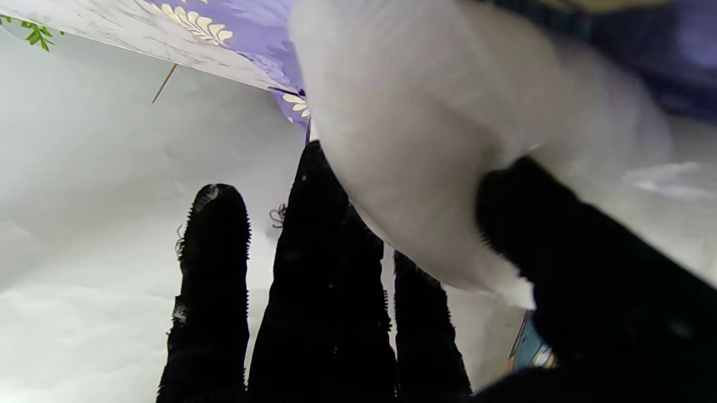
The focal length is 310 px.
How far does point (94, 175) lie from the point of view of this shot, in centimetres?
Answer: 48.4 cm.
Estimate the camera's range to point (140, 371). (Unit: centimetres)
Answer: 61.3 cm.
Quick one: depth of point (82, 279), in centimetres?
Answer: 50.2 cm.
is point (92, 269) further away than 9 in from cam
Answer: Yes.
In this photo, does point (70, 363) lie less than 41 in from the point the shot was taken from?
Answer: Yes.
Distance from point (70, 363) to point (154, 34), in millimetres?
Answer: 598 mm.
